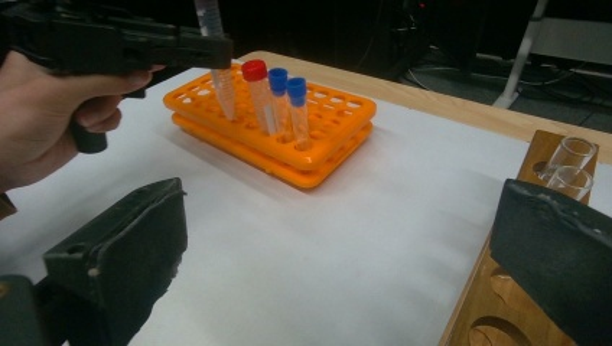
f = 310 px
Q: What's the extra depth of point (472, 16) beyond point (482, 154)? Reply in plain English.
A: The offset in depth of point (472, 16) relative to point (482, 154) is 43.2 inches.
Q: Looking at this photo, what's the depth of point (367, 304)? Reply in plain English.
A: Measured from the camera, point (367, 304) is 8.8 inches away.
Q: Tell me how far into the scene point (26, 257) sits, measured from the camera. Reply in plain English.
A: As far as I can tell, point (26, 257) is 11.0 inches from the camera.
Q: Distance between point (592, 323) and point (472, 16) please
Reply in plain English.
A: The estimated distance from point (472, 16) to point (592, 323) is 67.6 inches.
